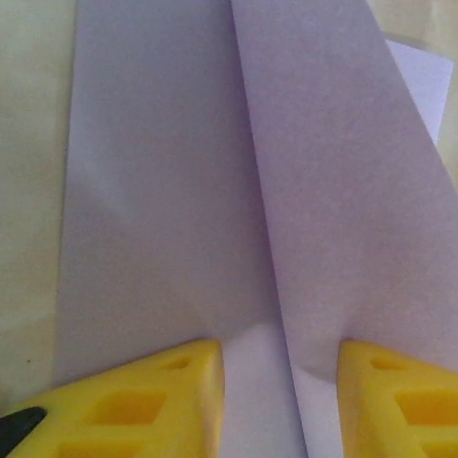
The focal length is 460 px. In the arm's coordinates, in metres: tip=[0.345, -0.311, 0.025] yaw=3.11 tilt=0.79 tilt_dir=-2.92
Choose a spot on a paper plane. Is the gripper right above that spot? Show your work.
Paper plane: at (353, 215)
Where the gripper would land: (248, 342)
Gap right in the image ≈ 0.004 m
Gap up in the image ≈ 0.034 m
Image right, in the arm's axes = (cos(yaw), sin(yaw)) = (cos(3.11), sin(3.11)) = (-1.000, 0.032)
Image up, in the arm's axes = (-sin(yaw), cos(yaw)) = (-0.032, -1.000)
Move = gap right · image right + gap up · image up = 0.004 · (-1.000, 0.032) + 0.034 · (-0.032, -1.000) = (-0.005, -0.034) m
Goal = tip + move = (0.345, -0.311) + (-0.005, -0.034) = (0.340, -0.345) m
Length of the move = √((-0.005)² + (-0.034)²) = 0.034 m
Lined up (within 0.02 m)? 0.034 ≥ 0.02, so no
